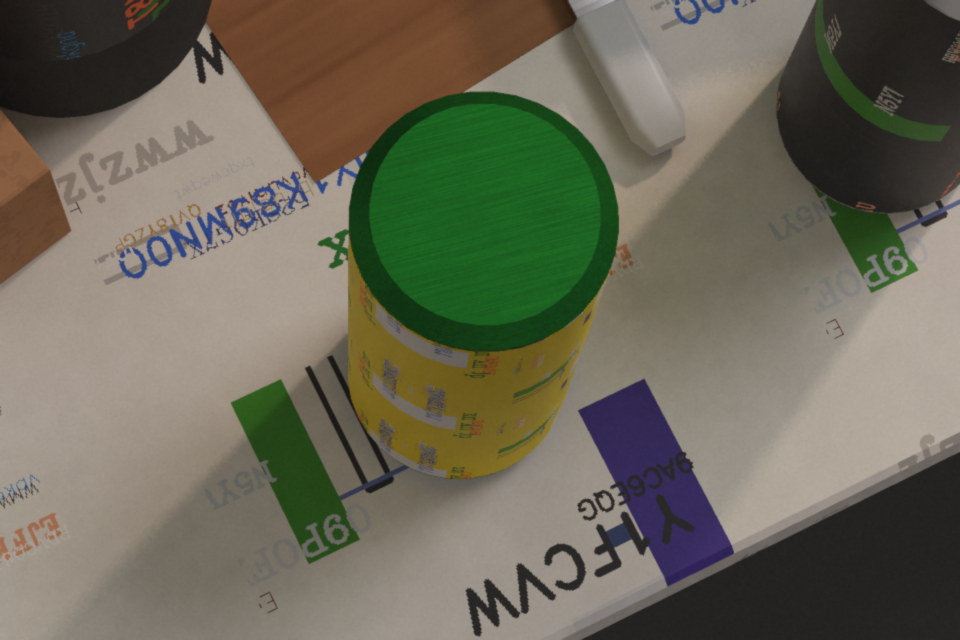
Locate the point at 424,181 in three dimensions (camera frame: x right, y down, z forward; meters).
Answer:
(-0.011, -0.027, 0.507)

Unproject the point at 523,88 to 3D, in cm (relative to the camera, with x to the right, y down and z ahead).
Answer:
(1.1, -5.8, 65.5)

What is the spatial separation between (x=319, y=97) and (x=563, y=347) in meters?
0.151

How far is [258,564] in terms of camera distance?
0.621 metres

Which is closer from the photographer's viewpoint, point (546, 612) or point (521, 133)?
point (521, 133)

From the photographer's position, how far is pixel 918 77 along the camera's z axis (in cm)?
56.0

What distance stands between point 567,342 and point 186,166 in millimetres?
157

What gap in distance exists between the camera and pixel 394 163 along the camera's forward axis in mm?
508

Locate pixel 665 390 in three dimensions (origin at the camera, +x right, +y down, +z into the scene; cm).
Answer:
(4.5, 1.7, 63.7)

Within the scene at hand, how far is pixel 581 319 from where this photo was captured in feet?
1.686

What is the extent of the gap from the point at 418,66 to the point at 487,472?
4.20 inches

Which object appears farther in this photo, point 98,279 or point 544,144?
point 98,279

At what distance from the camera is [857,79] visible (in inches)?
22.86

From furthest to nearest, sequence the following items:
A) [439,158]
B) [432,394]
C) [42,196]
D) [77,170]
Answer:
[77,170] → [42,196] → [432,394] → [439,158]

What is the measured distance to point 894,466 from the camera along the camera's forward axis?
636mm

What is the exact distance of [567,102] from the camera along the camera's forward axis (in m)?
0.655

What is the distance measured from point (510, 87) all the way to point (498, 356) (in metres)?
0.161

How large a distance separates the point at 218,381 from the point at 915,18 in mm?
196

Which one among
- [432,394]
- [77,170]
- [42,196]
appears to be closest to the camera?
[432,394]

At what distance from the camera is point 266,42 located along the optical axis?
2.147ft

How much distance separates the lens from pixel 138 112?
0.649 metres

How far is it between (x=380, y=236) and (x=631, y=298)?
0.150 metres

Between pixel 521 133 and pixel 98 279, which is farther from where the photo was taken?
pixel 98 279
